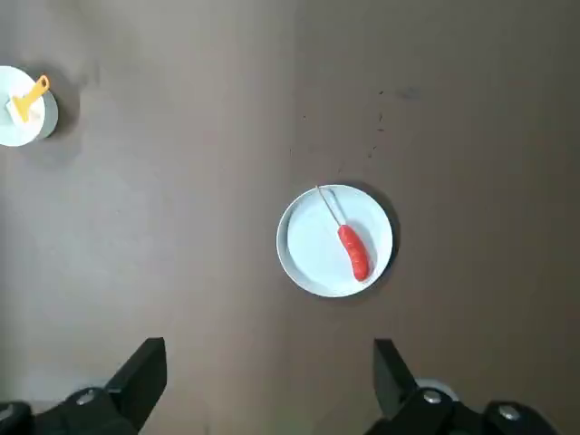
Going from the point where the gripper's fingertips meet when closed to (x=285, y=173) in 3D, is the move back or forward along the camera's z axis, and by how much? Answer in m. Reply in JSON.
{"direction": "forward", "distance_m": 0.407}

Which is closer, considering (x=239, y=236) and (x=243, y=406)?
(x=239, y=236)

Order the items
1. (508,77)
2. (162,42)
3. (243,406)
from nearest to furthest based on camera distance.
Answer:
(508,77) < (162,42) < (243,406)

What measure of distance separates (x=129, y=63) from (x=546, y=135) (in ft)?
2.139

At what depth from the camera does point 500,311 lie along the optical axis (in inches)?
22.42

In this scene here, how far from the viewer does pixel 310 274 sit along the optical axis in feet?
1.915

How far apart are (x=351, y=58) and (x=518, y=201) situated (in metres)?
0.339

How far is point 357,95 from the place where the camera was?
534 mm

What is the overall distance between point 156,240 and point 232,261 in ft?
0.448

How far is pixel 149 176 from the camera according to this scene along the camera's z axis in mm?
583

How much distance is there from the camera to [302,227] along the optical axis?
0.571 meters

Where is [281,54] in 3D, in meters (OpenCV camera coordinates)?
(-0.015, -0.251, 0.534)

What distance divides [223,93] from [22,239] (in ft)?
1.464

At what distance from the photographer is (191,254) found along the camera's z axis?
59.9 cm

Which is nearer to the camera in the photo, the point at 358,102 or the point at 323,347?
the point at 358,102

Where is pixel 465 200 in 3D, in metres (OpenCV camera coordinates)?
(0.272, -0.029, 0.546)

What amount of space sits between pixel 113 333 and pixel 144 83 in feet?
1.446

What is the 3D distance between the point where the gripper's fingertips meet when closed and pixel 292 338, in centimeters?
47.8

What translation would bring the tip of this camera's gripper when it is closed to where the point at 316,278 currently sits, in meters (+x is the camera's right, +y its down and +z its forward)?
(0.051, 0.044, 0.428)

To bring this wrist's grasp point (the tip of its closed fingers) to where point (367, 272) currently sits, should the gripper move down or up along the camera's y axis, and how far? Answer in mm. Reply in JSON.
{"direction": "down", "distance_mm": 30}

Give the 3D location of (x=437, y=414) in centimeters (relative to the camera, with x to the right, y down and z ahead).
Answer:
(3.7, 5.0, 8.9)

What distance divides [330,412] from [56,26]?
79.3 cm

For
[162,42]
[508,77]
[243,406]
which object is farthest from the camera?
[243,406]

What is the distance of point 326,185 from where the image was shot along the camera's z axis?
0.560 metres

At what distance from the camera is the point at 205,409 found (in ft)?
2.115

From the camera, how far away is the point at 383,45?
51.9cm

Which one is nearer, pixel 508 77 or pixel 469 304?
pixel 508 77
